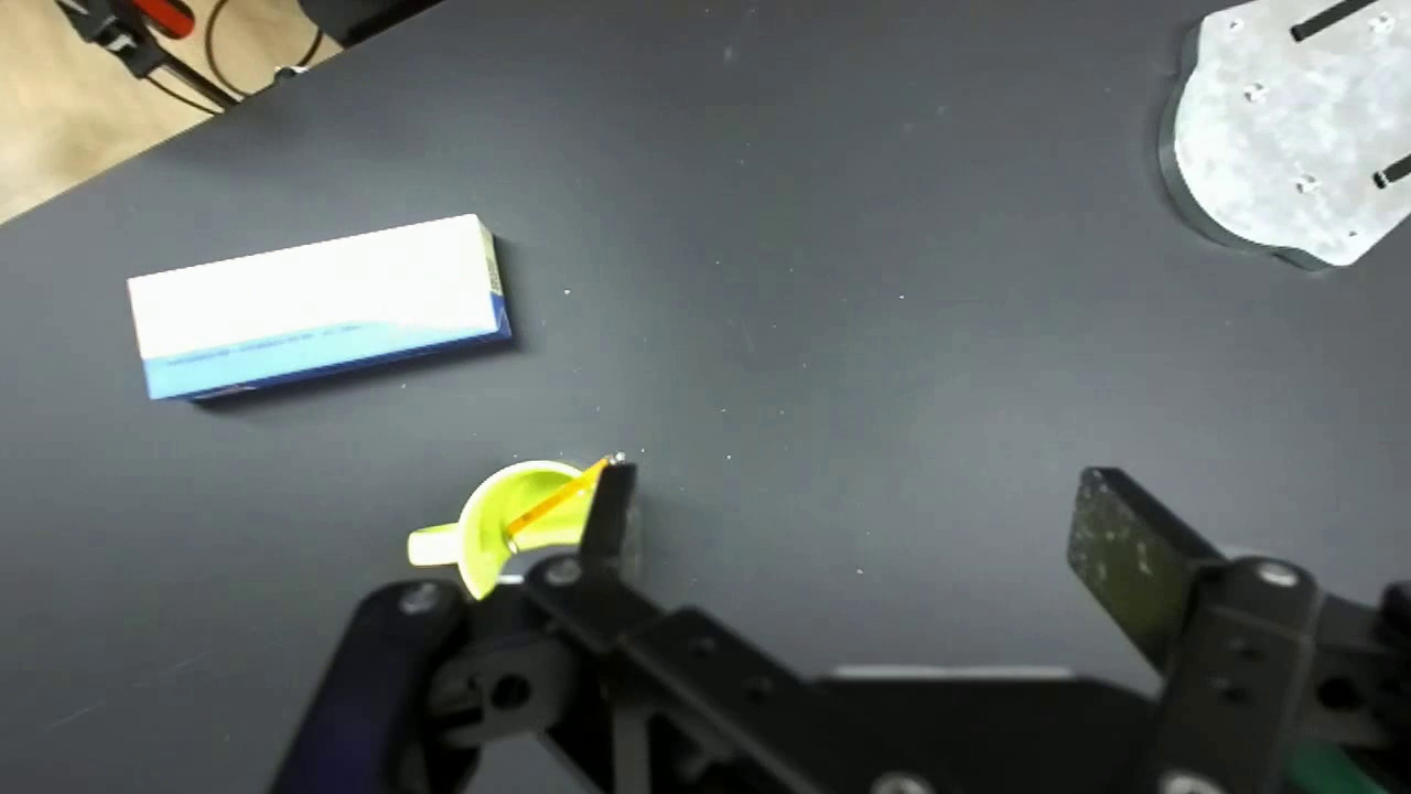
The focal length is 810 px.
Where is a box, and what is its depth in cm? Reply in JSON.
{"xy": [287, 315], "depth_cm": 47.8}
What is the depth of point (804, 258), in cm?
53.8
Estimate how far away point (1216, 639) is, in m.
0.094
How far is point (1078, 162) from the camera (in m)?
0.550
